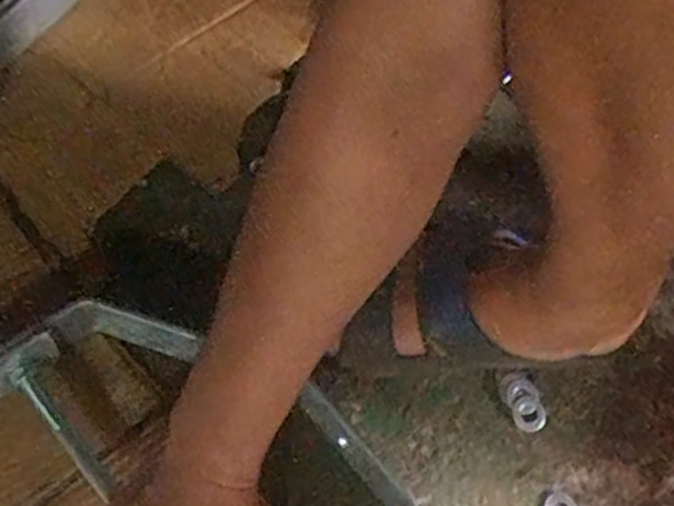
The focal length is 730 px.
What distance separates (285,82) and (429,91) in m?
0.37

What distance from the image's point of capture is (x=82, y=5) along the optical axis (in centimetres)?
67.1

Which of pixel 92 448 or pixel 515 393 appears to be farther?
pixel 515 393

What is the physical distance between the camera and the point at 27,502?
0.46 meters

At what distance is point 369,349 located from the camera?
21.58 inches

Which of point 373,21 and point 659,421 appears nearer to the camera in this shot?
point 373,21

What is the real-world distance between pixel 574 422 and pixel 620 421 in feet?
0.12

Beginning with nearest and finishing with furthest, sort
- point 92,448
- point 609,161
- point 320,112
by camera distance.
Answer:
point 609,161, point 320,112, point 92,448

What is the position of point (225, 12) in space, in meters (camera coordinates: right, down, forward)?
(-0.106, -0.229, 0.685)

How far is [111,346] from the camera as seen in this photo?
1.696ft

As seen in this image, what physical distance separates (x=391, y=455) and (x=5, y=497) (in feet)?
0.84

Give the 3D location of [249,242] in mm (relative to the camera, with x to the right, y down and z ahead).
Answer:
(-46, -5, 379)

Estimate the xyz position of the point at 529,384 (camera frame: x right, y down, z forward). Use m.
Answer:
(0.143, 0.098, 0.545)

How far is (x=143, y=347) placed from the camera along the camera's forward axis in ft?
1.71

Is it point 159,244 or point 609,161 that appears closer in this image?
point 609,161

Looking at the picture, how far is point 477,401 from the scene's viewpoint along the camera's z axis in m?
0.54

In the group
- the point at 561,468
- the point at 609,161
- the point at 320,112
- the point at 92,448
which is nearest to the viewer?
the point at 609,161

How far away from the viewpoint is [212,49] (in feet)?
2.22

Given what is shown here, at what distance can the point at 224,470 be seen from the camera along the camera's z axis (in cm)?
38.9

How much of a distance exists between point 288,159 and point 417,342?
20.8 cm

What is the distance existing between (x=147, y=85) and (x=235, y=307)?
34.1 centimetres

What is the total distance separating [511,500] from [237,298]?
25.9 centimetres

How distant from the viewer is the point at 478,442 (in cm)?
52.5
